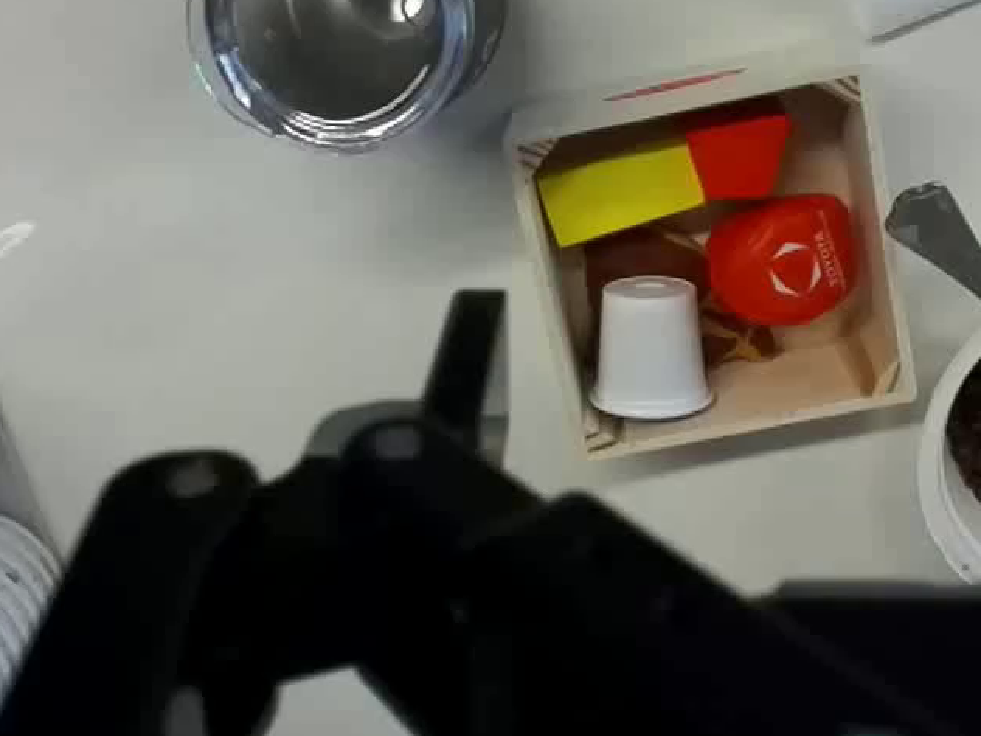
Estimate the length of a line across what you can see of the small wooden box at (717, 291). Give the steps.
Actual size: about 13.9 cm
Endpoints: (677, 74), (744, 431)
Size in the image = sqrt((744 - 677)^2 + (431 - 74)^2) = 363 px
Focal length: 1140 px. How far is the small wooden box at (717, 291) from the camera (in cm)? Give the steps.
Distance = focal length * actual size / size in the image = 1140 * 13.9 / 363 = 43.7 cm
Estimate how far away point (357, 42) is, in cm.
40.8
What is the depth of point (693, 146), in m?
0.42
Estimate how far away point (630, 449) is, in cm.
43.1
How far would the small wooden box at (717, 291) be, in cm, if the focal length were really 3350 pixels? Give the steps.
Distance = focal length * actual size / size in the image = 3350 * 13.9 / 363 = 128.3 cm
